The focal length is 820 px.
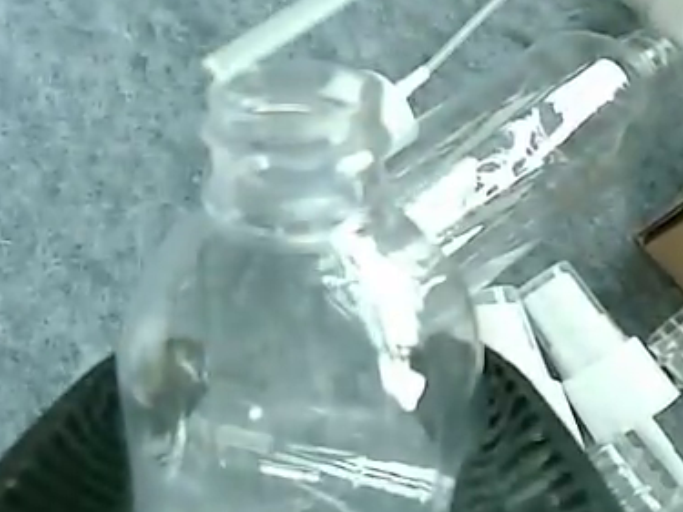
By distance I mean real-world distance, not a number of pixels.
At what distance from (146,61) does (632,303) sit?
144 mm

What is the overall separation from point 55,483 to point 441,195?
118 mm

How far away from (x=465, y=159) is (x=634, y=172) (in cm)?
6.6

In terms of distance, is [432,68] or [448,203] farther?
[432,68]

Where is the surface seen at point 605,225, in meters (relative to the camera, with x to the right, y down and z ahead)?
(0.072, -0.009, 0.226)

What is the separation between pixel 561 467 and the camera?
0.096 m

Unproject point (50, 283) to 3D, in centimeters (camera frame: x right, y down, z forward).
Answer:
(-6.7, 0.6, 19.0)

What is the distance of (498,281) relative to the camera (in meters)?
0.214

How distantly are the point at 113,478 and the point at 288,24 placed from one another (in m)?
0.158

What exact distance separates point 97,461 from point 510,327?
0.117m

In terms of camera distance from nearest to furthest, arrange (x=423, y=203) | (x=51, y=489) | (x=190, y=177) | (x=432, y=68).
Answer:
(x=51, y=489)
(x=423, y=203)
(x=190, y=177)
(x=432, y=68)

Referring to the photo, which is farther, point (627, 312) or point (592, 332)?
point (627, 312)

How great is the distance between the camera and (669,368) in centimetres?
19.8

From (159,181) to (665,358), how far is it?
129 mm

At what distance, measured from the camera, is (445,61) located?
0.768 feet

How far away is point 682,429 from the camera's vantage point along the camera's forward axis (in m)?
0.196

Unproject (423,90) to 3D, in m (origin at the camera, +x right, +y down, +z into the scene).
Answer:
(0.023, -0.047, 0.229)

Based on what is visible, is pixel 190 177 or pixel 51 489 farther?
pixel 190 177

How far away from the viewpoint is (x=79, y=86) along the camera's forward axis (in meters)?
0.208

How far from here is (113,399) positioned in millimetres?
111

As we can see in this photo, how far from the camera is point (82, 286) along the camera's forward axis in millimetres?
191

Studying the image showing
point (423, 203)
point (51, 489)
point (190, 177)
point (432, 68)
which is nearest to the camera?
point (51, 489)

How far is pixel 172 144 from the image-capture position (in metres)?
0.208
